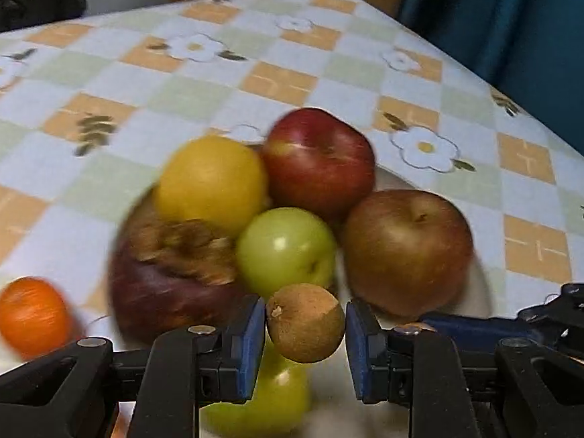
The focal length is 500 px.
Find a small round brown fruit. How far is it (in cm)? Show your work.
Position in the image: (306, 320)
Opposite edges: (305, 283), (305, 363)
Apparent size = 363 − 283 = 80 px
Actual size ≈ 2.3 cm
Distance from the camera = focal length × actual size / apparent size = 500 × 2.3 / 80 = 14.4 cm
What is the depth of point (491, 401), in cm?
8.8
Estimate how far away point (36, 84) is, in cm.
34.6
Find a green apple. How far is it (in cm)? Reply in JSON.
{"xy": [287, 245], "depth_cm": 21.8}
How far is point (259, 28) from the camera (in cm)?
47.4
